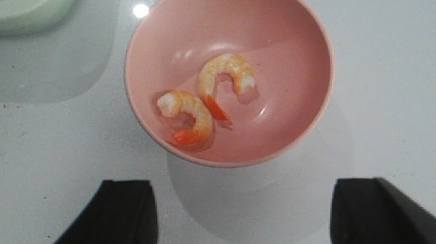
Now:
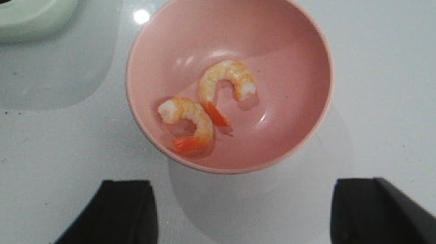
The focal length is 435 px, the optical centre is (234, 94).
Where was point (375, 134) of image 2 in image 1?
[375, 128]
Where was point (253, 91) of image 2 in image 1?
[252, 84]
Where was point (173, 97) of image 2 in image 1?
[172, 90]
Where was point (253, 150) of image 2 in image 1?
[253, 144]
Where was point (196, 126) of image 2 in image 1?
[195, 120]
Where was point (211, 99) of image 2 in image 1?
[210, 92]
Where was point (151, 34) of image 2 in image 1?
[149, 26]
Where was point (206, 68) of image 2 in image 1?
[205, 61]
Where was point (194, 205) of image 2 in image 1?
[193, 199]
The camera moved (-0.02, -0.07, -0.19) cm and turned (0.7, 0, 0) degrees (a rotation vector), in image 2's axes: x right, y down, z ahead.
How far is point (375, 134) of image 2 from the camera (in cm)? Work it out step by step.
Same point in image 1: (375, 128)
Lens distortion: small
Corrected for the turn = (375, 128) rotated by (-0.7, 0, 0) degrees = (375, 133)
Shift in y = 133 - 134 = -1 px, too small to triangulate
Estimated depth ~ 33.1 cm
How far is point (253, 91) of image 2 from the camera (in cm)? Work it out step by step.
Same point in image 1: (252, 84)
Lens distortion: small
Corrected for the turn = (252, 84) rotated by (-0.7, 0, 0) degrees = (252, 89)
Shift in y = 89 - 91 = -2 px, too small to triangulate
Estimated depth ~ 33.0 cm
